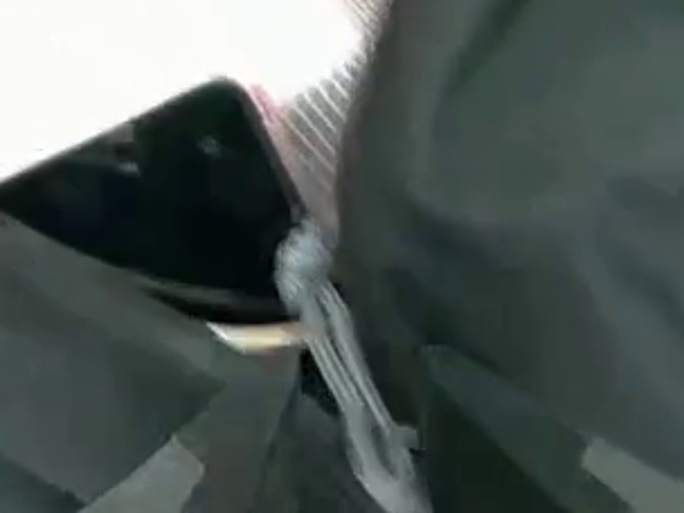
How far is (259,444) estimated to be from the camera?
0.240 feet

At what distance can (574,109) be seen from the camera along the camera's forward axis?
14.2 cm

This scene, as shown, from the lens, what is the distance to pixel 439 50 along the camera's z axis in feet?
0.448

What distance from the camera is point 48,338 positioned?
14.3 centimetres

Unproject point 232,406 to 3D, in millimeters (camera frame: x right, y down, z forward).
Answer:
(-13, 17, 83)

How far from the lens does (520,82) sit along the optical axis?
0.473 ft

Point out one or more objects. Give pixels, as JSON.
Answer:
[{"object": "pale zipper cord", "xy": [325, 343]}]

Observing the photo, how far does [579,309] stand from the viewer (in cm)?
13.1

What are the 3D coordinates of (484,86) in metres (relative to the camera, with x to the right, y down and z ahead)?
(0.027, -0.033, 0.143)

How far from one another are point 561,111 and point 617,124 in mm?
10

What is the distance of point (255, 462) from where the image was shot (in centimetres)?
6.9

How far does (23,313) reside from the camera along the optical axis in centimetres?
14.4
